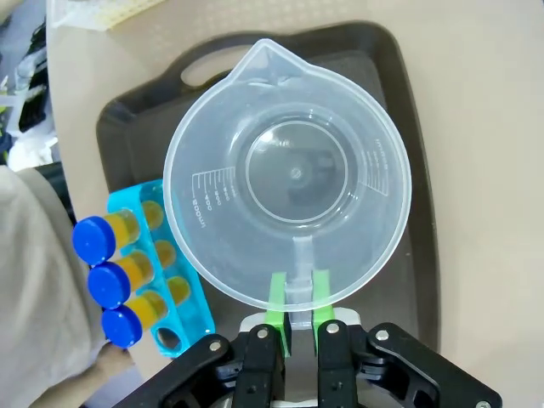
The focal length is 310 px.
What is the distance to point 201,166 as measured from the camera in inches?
5.24

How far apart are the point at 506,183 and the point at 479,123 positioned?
6.4 centimetres

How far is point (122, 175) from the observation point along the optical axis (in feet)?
0.931

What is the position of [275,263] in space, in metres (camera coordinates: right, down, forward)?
(0.001, 0.027, 0.154)

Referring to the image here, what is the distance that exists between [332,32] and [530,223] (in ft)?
0.886

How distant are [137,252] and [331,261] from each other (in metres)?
0.170

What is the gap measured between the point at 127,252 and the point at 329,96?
0.689 ft

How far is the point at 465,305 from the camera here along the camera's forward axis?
0.271 metres

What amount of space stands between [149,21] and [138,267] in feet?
0.801

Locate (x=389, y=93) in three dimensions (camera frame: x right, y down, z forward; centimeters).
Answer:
(9.7, -9.8, 23.6)

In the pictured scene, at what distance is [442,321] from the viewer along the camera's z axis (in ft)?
0.916

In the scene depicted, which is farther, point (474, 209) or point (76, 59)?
point (76, 59)

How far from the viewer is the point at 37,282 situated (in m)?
0.301

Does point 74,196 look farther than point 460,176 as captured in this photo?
Yes

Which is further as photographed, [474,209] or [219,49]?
[474,209]

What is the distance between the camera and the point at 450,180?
249mm

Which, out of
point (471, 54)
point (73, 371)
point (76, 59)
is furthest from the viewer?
point (73, 371)

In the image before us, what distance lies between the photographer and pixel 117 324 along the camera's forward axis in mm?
199

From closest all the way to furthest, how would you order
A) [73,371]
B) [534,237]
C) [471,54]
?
[471,54] < [534,237] < [73,371]

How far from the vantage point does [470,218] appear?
0.830 ft

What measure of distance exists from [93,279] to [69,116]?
223 millimetres

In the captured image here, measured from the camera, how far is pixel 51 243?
334 millimetres

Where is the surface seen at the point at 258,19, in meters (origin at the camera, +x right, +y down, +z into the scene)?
(-0.014, -0.174, 0.246)
